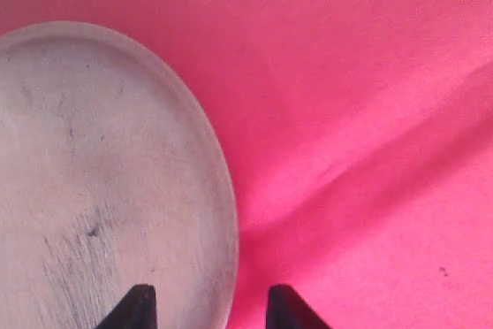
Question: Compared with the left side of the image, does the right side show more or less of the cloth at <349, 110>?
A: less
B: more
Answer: B

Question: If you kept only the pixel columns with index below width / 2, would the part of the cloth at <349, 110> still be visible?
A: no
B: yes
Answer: A

